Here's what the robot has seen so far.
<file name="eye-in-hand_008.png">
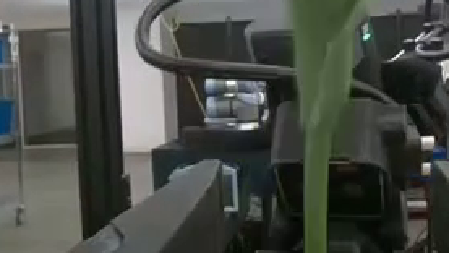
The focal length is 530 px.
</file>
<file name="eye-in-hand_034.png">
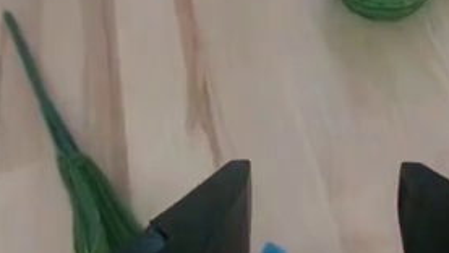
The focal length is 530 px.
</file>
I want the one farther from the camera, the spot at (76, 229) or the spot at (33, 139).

The spot at (33, 139).

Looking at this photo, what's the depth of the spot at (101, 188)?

About 0.9 feet.

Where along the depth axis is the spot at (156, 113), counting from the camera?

About 0.9 feet.

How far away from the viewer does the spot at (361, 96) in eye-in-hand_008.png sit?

About 0.7 feet.

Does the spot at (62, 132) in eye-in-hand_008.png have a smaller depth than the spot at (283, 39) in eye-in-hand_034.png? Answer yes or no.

No.

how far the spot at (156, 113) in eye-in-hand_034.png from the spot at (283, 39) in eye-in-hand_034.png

About 0.3 feet.

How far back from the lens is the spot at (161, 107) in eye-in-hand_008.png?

About 16.1 feet.

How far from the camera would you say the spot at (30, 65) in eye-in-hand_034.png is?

About 1.0 feet.

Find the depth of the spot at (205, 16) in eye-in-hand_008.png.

About 15.7 feet.

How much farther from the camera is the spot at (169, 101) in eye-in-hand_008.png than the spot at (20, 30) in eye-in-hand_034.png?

14.9 feet.

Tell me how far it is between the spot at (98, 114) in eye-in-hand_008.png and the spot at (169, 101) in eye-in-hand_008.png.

About 14.4 feet.

